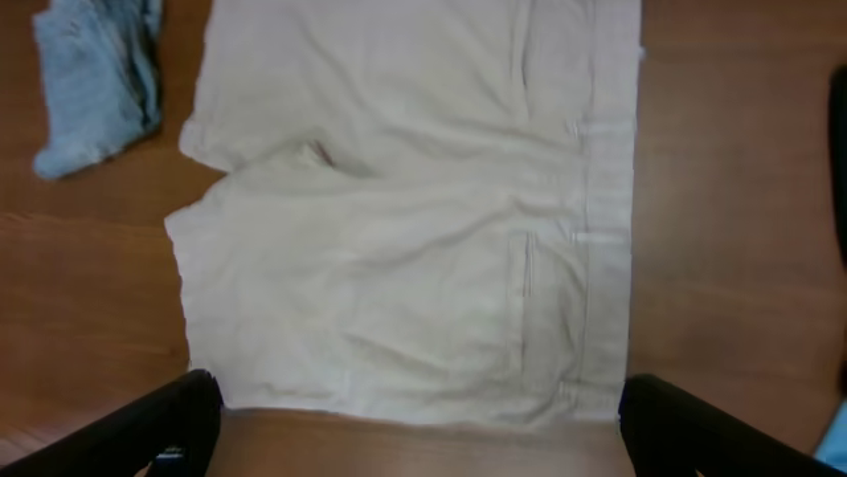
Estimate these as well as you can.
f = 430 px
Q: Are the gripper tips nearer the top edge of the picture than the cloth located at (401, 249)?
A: no
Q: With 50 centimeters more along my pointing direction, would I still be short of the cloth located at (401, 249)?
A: no
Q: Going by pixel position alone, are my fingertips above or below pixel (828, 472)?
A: above
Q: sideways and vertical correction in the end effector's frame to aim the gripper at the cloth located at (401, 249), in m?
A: 0.023 to the left and 0.140 down
